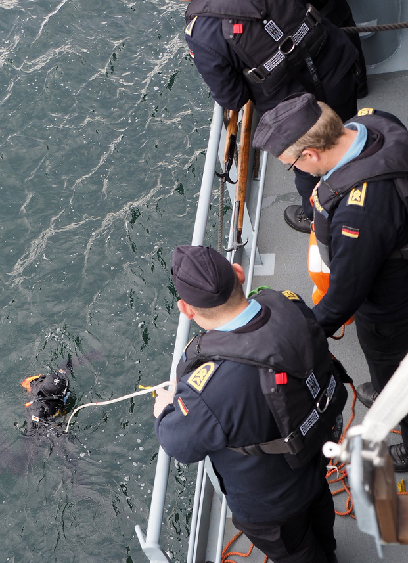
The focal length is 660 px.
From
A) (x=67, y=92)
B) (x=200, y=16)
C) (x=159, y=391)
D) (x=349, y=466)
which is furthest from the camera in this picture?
(x=67, y=92)

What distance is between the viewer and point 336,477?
3293 millimetres

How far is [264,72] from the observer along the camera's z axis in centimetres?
330

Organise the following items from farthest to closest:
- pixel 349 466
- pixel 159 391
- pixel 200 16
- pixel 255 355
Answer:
1. pixel 200 16
2. pixel 159 391
3. pixel 255 355
4. pixel 349 466

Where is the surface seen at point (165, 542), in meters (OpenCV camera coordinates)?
(-0.30, 2.02, 5.10)

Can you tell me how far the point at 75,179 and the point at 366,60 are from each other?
138 inches

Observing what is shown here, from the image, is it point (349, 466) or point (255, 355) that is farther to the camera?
point (255, 355)

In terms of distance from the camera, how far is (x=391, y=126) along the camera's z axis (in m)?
2.48

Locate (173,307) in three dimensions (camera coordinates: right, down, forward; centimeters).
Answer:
(-28, 25, 621)

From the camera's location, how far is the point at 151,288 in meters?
6.35

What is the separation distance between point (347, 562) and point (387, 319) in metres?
1.20

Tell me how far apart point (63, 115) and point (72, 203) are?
4.43 feet

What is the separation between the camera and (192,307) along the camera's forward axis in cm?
208

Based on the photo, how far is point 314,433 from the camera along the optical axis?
2.19 meters

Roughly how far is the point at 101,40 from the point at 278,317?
723 centimetres

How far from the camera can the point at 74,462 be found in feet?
18.1

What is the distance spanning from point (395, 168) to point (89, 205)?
515 cm

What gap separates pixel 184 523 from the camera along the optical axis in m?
5.12

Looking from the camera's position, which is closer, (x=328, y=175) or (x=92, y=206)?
(x=328, y=175)

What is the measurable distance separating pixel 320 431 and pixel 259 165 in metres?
2.93

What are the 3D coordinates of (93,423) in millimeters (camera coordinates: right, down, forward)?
(-944, 1214, 5659)

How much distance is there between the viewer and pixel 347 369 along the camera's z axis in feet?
12.1

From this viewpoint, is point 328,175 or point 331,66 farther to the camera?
point 331,66
